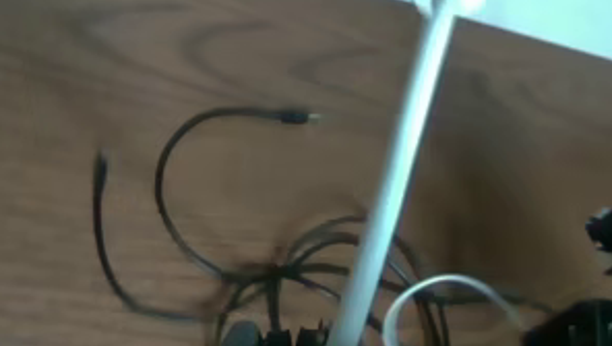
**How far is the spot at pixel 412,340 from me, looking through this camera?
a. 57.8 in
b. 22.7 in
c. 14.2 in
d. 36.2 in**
b.

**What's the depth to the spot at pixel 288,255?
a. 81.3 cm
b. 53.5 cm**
b.

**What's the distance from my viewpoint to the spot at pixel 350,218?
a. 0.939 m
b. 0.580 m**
b.

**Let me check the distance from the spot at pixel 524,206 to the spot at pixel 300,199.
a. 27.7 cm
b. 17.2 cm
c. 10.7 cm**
a.

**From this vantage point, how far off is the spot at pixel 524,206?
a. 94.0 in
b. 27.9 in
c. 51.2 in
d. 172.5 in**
b.

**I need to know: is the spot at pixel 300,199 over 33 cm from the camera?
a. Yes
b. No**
a.

